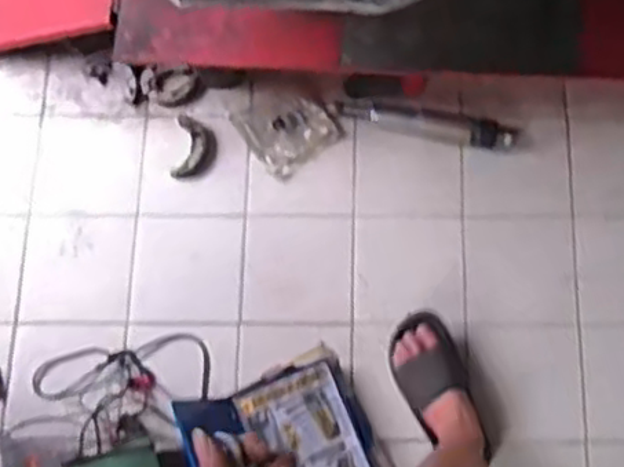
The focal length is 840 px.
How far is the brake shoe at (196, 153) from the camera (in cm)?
158.8
